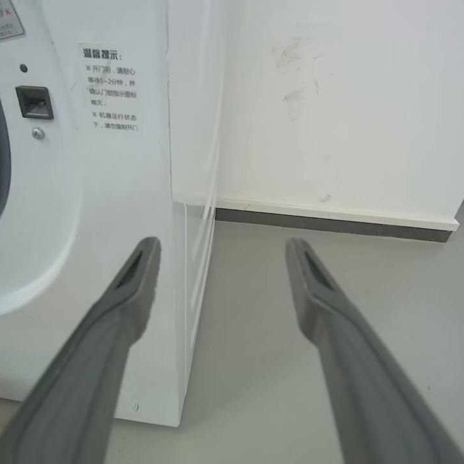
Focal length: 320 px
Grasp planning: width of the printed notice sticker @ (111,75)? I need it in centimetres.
3.5
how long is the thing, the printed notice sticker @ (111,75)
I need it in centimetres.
5.1
